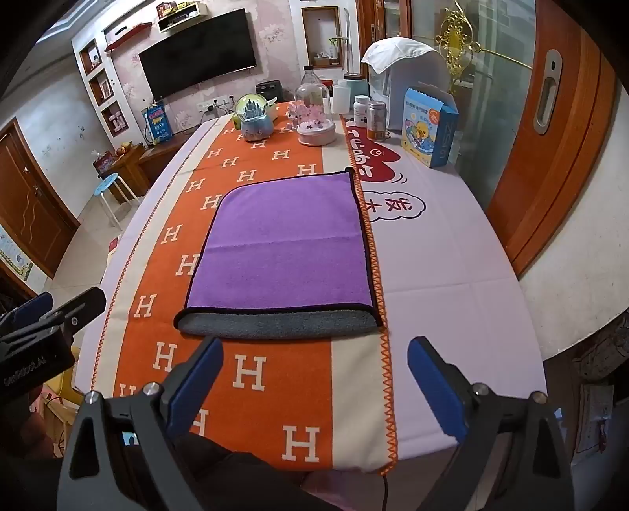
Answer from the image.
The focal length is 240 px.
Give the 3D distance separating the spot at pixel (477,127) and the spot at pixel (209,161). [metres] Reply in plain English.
A straight line from the spot at pixel (477,127) to the spot at pixel (209,161) would be 0.858 m long.
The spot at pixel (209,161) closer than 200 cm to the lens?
yes
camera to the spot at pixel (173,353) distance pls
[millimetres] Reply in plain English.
From the viewpoint of this photo, the spot at pixel (173,353) is 308 mm away.
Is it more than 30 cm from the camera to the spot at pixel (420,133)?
yes
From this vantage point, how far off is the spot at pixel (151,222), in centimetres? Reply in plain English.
From the lens, the spot at pixel (151,222) is about 49.9 cm away.
